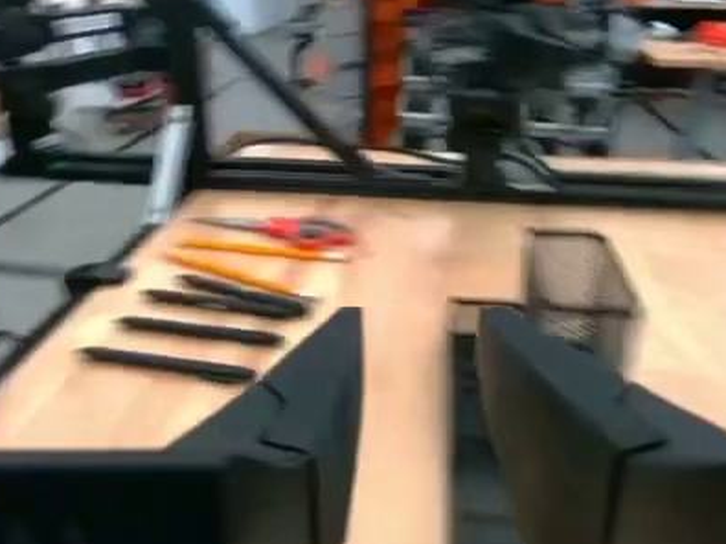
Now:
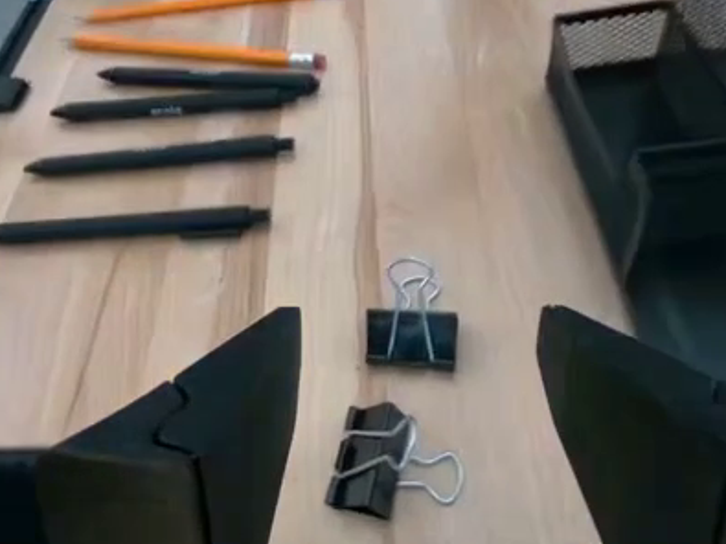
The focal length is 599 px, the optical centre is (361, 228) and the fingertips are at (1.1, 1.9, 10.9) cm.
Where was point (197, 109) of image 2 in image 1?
[232, 308]
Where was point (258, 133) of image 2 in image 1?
[264, 329]
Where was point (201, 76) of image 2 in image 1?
[237, 290]
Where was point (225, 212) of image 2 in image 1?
[235, 368]
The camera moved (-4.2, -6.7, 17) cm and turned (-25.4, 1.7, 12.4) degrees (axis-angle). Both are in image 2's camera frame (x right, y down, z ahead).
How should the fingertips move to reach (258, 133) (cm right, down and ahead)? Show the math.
Match in image 1: (264, 329)
Lens distortion: small
Corrected for the turn = (264, 329) rotated by (25.4, -1.7, -12.4) degrees = (239, 82)
Parallax in y = 82 - 133 = -51 px
Pixels from centre = 82 - 228 = -146 px
Depth = (focal length * move down - pixels from centre * move ahead) / parallax = (599 * (-6.7) - (-146) * 17) / (-51) = (-4013.3 - (-2482)) / (-51) = -1531.3 / (-51) = 30.0 cm
Right of the camera = (x - centre x) * depth / focal length = (258 - 361) * 30.0 / 599 = -5.2 cm
Down from the camera = (y - centre y) * depth / focal length = (133 - 228) * 30.0 / 599 = -4.8 cm
From the fingertips = (right, down, depth) - fingertips = (-5.2, -4.8, 30.0) - (1.1, 1.9, 10.9) = (-6.3, -6.7, 19.1) cm
Between the fingers? no
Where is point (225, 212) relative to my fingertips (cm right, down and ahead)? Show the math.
Match in image 1: (235, 368)
Lens distortion: small
Corrected for the turn = (235, 368) rotated by (25.4, -1.7, -12.4) degrees = (222, 126)
Parallax in y = 126 - 212 = -86 px
Pixels from centre = 126 - 228 = -102 px
Depth = (focal length * move down - pixels from centre * move ahead) / parallax = (599 * (-6.7) - (-102) * 17) / (-86) = (-4013.3 - (-1734)) / (-86) = -2279.3 / (-86) = 26.5 cm
Right of the camera = (x - centre x) * depth / focal length = (225 - 361) * 26.5 / 599 = -6.0 cm
Down from the camera = (y - centre y) * depth / focal length = (212 - 228) * 26.5 / 599 = -0.7 cm
From the fingertips = (right, down, depth) - fingertips = (-6.0, -0.7, 26.5) - (1.1, 1.9, 10.9) = (-7.1, -2.6, 15.6) cm
Between the fingers? no
